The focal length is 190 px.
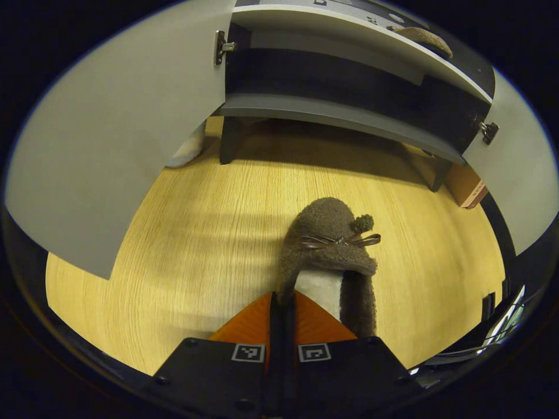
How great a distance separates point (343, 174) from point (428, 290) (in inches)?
11.02

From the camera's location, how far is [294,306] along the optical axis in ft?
0.345

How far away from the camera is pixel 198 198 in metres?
0.261

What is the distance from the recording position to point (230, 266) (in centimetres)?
20.6

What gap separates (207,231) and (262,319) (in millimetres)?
171

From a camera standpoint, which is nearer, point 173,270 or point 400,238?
point 173,270

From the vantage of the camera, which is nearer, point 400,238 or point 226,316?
point 226,316

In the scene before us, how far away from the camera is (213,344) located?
0.055 metres

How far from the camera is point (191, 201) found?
0.840 feet

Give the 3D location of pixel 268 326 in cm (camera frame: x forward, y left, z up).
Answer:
(8.1, 0.6, -7.1)

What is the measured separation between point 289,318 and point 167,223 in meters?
0.221

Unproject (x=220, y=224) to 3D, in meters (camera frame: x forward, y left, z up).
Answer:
(0.238, 0.078, -0.023)

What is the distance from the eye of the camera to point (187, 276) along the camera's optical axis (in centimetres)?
19.1

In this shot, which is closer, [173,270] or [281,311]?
[281,311]

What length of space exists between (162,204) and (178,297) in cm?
15.8

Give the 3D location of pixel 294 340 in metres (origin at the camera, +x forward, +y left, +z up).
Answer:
(0.067, -0.007, -0.070)

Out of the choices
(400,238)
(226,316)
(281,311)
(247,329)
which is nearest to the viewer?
(247,329)

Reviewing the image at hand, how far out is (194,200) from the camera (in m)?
0.258

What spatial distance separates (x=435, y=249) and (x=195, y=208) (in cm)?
41.5

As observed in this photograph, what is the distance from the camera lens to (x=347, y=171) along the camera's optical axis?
33.1cm

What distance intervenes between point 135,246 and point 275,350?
24.5cm

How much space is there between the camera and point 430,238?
0.257m

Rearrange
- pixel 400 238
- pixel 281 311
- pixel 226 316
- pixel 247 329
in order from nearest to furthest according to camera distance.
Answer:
pixel 247 329 → pixel 281 311 → pixel 226 316 → pixel 400 238
